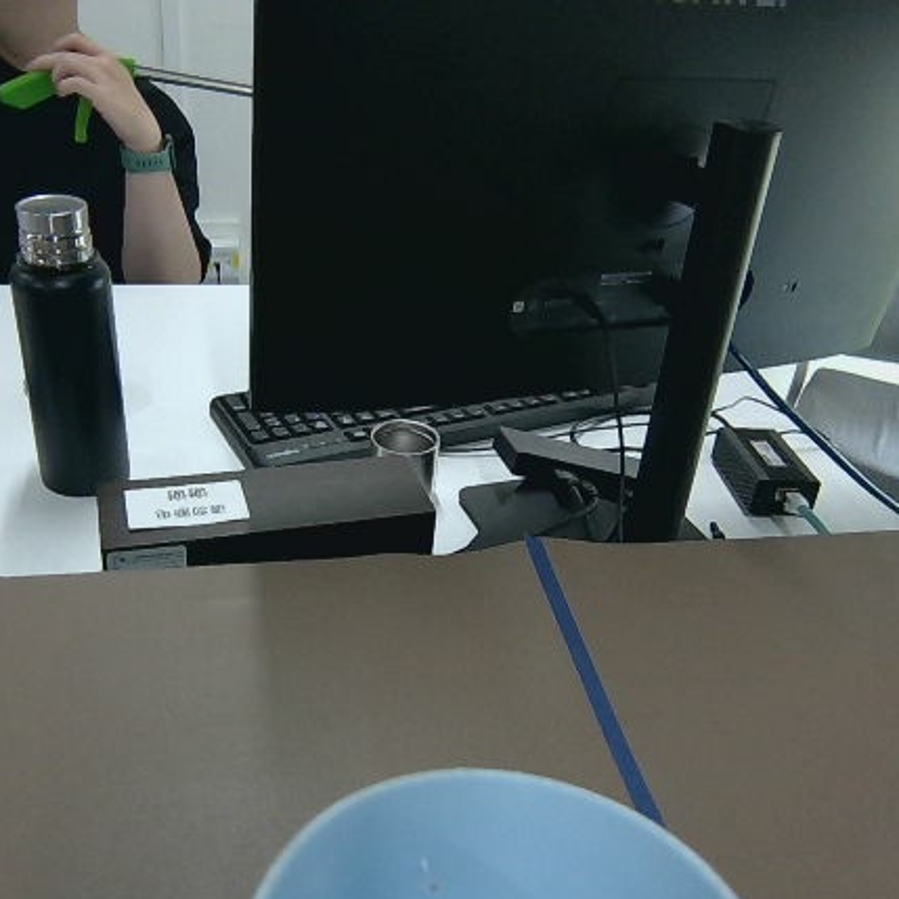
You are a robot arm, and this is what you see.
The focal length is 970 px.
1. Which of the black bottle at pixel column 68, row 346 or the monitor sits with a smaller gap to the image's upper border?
the monitor
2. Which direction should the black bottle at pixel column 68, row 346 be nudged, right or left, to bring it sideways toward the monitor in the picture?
right
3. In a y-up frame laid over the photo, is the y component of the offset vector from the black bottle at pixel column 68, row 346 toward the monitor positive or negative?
positive
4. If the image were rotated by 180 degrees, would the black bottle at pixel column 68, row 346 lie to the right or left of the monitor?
right
